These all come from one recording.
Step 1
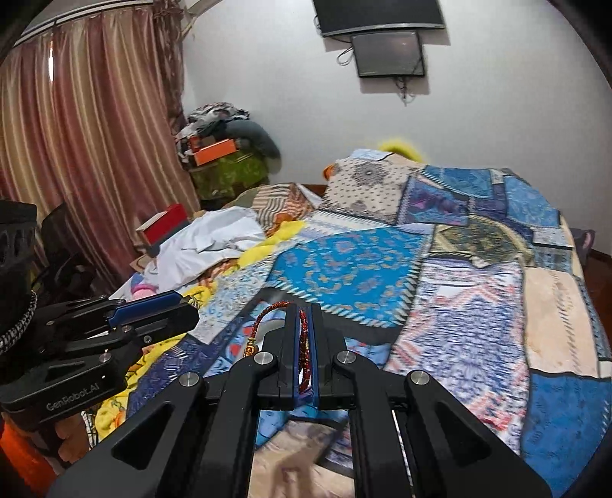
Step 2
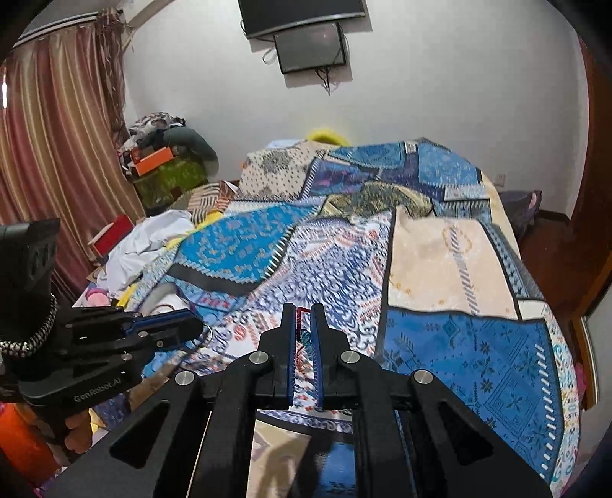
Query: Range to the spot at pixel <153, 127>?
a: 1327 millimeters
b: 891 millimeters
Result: a
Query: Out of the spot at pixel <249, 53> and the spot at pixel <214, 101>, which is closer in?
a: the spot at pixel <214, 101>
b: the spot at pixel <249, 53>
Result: b
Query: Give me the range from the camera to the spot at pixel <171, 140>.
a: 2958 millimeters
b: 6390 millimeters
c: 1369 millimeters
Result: c
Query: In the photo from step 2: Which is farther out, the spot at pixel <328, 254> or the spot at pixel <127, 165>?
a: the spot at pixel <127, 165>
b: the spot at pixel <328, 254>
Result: a
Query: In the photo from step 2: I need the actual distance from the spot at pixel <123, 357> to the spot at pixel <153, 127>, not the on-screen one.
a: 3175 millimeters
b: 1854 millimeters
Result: b
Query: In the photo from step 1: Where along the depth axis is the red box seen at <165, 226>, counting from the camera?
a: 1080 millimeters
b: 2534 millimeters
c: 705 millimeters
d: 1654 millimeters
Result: a
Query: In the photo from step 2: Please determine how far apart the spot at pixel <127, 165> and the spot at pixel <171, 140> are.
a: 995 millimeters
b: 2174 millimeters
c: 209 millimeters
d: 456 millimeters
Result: d
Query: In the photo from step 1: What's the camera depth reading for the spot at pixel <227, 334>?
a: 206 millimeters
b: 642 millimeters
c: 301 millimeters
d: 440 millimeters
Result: c
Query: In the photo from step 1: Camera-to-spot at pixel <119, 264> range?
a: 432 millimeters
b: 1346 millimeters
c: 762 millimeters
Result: b
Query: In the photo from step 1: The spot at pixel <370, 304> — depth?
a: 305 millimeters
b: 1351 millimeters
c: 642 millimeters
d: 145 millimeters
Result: a
